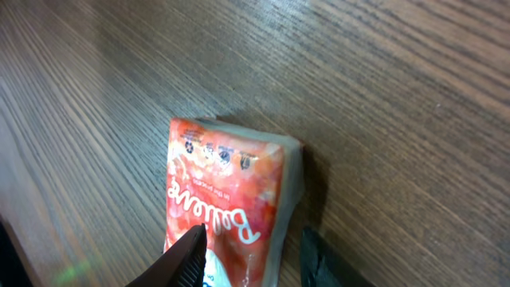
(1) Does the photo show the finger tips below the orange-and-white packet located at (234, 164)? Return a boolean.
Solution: true
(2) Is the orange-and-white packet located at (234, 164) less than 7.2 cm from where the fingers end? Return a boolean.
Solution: true
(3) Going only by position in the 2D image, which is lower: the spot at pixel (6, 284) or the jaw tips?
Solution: the spot at pixel (6, 284)
